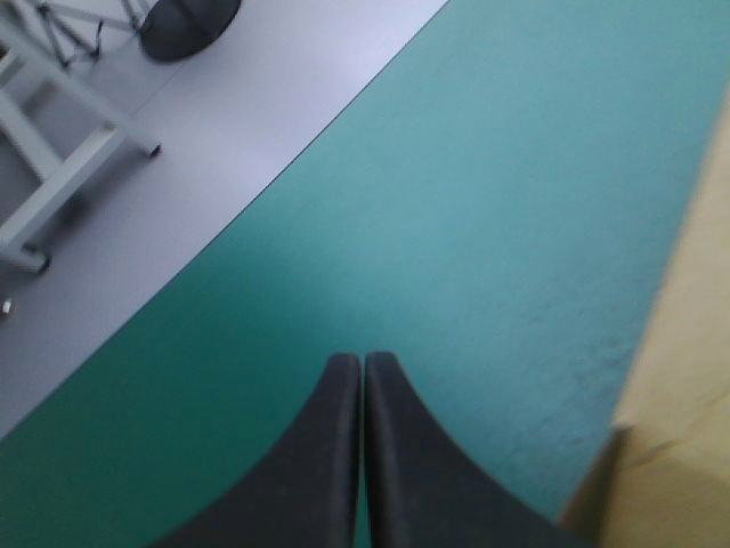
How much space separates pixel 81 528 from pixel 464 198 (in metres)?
0.40

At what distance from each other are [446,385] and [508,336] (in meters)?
0.05

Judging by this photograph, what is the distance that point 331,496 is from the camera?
0.07 meters

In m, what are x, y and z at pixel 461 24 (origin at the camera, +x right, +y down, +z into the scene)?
(0.096, -0.210, 0.537)

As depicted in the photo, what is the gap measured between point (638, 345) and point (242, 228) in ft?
1.15

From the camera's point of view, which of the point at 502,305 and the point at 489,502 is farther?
the point at 502,305

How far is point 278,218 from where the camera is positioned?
1.721 ft

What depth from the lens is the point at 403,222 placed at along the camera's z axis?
463 millimetres

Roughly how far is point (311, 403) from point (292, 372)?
0.36 metres

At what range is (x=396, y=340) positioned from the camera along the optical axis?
417 mm

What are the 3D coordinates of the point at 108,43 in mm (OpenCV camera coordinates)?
(-948, -763, 2150)

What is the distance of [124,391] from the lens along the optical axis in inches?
19.87

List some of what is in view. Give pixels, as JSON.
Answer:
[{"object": "box", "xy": [684, 378]}]

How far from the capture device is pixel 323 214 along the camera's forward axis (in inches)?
19.82

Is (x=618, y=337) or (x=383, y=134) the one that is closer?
(x=618, y=337)

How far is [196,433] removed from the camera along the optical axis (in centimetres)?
45.2

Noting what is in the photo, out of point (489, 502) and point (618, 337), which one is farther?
point (618, 337)

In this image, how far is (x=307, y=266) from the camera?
1.588 ft
